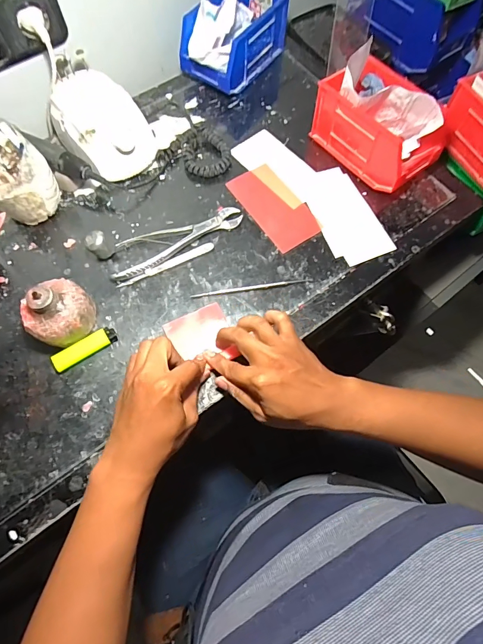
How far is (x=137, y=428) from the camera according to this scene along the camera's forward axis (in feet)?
1.165

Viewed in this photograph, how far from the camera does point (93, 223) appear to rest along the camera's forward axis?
1.703 ft

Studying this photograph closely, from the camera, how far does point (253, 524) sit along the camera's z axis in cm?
40.2

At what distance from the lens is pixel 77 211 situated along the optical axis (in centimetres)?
52.8

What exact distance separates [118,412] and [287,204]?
361 millimetres

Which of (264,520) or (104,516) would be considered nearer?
(104,516)

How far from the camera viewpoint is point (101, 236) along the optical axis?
0.477 meters

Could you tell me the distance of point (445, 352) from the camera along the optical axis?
4.214 ft

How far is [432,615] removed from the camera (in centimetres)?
19.9

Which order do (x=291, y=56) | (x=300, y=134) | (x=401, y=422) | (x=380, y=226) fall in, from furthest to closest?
1. (x=291, y=56)
2. (x=300, y=134)
3. (x=380, y=226)
4. (x=401, y=422)

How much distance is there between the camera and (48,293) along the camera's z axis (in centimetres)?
40.3

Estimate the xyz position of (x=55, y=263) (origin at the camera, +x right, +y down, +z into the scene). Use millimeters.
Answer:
(-248, -79, 495)

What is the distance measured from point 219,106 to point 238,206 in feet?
0.662

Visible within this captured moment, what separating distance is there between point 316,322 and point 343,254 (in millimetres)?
109

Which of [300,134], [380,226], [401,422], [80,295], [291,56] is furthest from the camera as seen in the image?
[291,56]

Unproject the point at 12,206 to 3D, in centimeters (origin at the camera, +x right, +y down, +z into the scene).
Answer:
(-28.8, -14.6, 46.9)

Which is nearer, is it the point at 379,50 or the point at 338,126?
the point at 338,126

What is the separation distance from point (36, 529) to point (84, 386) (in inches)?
5.92

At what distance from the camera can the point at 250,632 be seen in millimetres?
251

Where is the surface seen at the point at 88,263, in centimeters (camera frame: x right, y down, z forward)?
(-20.4, -7.8, 49.6)

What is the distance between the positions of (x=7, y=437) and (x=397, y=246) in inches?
21.21

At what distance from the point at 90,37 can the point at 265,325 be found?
1.728 feet

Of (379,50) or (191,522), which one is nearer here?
(191,522)
